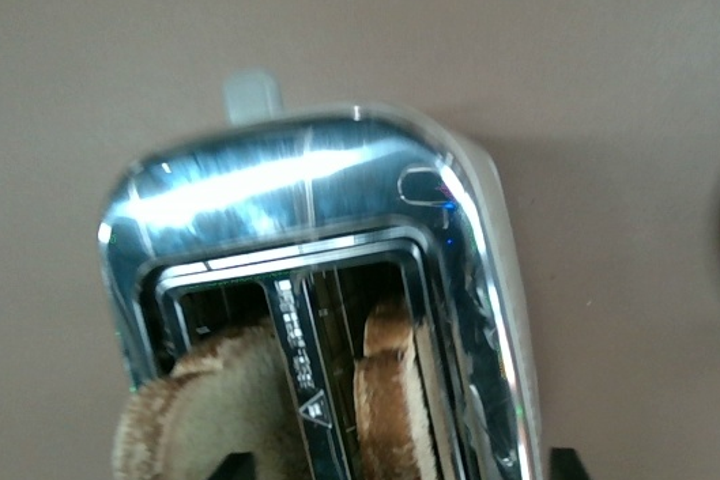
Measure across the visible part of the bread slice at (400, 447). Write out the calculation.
Real size ≈ 2.3 cm
Edge pixels: (361, 455), (430, 442)
Size in the image = √((430 − 361)² + (455 − 442)²) = 70 px
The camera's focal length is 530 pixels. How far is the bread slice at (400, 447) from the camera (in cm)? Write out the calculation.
Distance = focal length × real size / size in the image = 530 × 2.3 / 70 = 17.4 cm
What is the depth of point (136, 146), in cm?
38.1
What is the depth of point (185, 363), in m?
0.190
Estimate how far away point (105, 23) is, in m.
0.367
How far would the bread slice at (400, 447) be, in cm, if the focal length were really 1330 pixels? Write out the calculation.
Distance = focal length × real size / size in the image = 1330 × 2.3 / 70 = 43.7 cm
